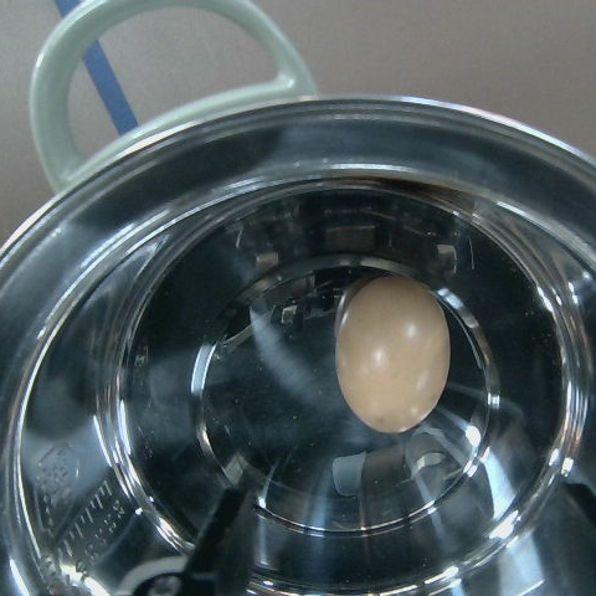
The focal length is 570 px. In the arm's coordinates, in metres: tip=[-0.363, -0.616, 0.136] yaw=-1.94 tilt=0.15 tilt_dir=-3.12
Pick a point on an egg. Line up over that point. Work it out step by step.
Egg: pixel (392, 332)
Spot straight below the gripper: (374, 391)
Gap right in the picture ≈ 0.008 m
Gap up in the picture ≈ 0.024 m
Picture right, in the arm's axes = (cos(yaw), sin(yaw)) = (cos(-1.94), sin(-1.94)) = (-0.361, -0.933)
Picture up, in the arm's axes = (-sin(yaw), cos(yaw)) = (0.933, -0.361)
Move = gap right × picture right + gap up × picture up = 0.008 × (-0.361, -0.933) + 0.024 × (0.933, -0.361) = (0.020, -0.016) m
Target = tip + move = (-0.363, -0.616) + (0.020, -0.016) = (-0.343, -0.632) m
Distance to move = √(0.020² + (-0.016)²) = 0.026 m
Lined up before the move (within 0.02 m)? 0.026 ≥ 0.02, so no
